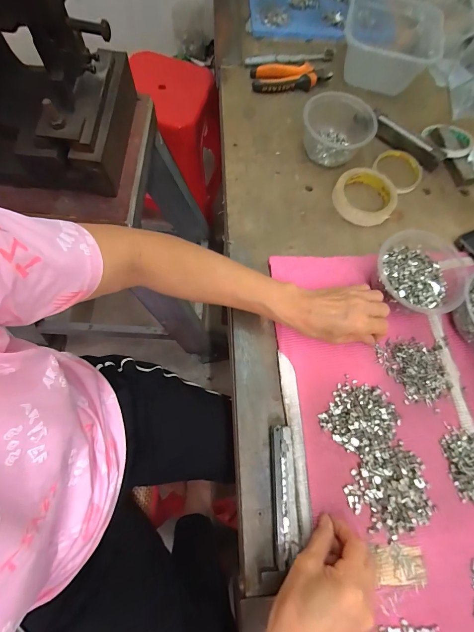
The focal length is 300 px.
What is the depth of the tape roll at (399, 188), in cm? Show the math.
Edges: (380, 154), (415, 189)
Physical size parallel to the image plane ~ 8.6 cm
Size in the image = sqrt((415 - 380)**2 + (189 - 154)**2) = 49 px
Distance = focal length * physical size / size in the image = 300 * 8.6 / 49 = 52.7 cm
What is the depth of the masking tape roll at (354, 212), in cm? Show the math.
Edges: (331, 197), (397, 197)
Physical size parallel to the image plane ~ 10.7 cm
Size in the image = 397 - 331 = 66 px
Distance = focal length * physical size / size in the image = 300 * 10.7 / 66 = 48.6 cm
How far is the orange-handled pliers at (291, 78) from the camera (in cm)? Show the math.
Edges: (250, 77), (332, 75)
Physical size parallel to the image plane ~ 15.3 cm
Size in the image = sqrt((332 - 250)**2 + (77 - 75)**2) = 82 px
Distance = focal length * physical size / size in the image = 300 * 15.3 / 82 = 56.0 cm
